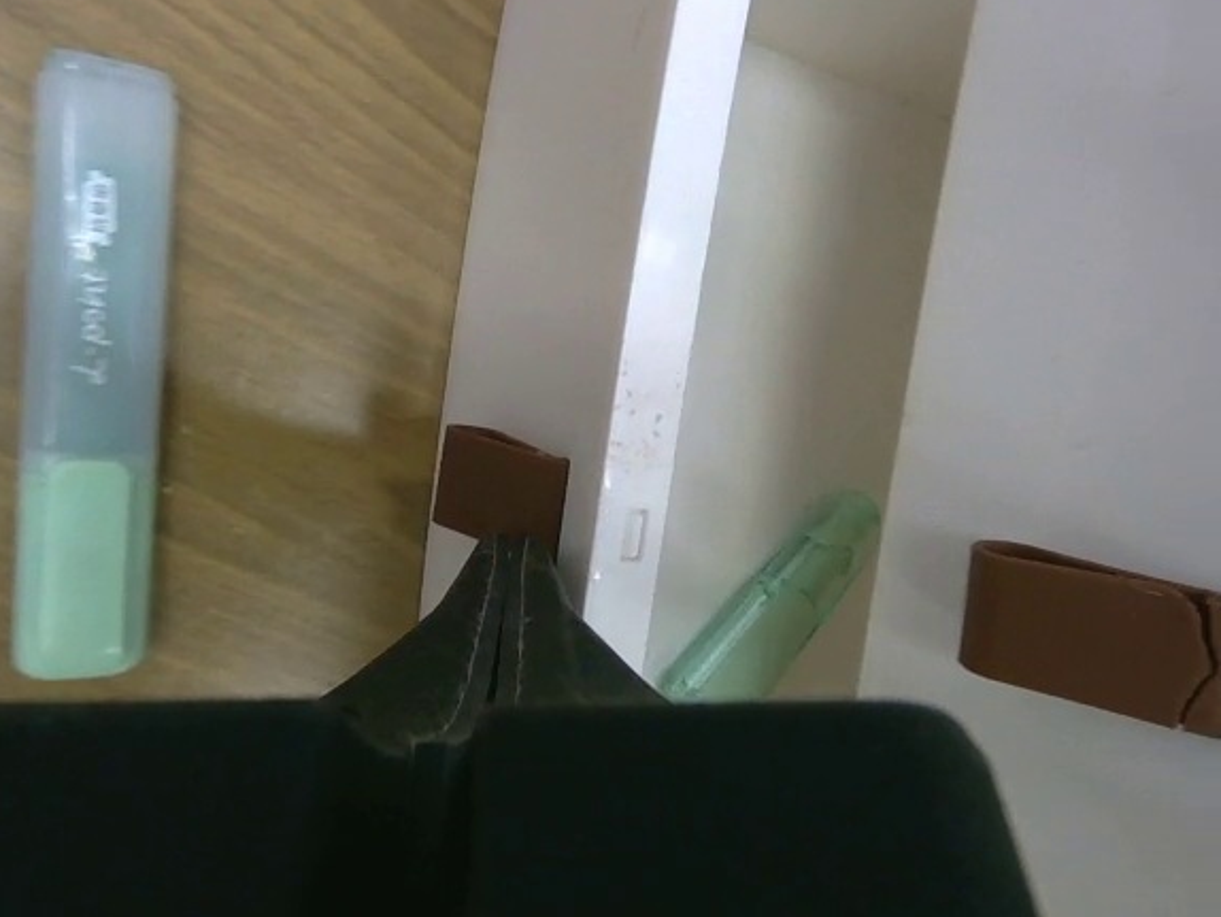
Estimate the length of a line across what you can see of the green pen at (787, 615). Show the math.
Physical size ≈ 2.2 cm
Edges: (748, 579), (811, 637)
Size in the image = √((811 − 748)² + (637 − 579)²) = 86 px
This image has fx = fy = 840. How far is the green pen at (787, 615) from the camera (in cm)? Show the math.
Distance from the camera = focal length × physical size / size in the image = 840 × 2.2 / 86 = 21.5 cm
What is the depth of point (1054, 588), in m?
0.131
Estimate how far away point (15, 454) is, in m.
0.164
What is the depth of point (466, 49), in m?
0.192
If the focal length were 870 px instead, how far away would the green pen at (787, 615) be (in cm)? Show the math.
Distance from the camera = focal length × physical size / size in the image = 870 × 2.2 / 86 = 22.3 cm
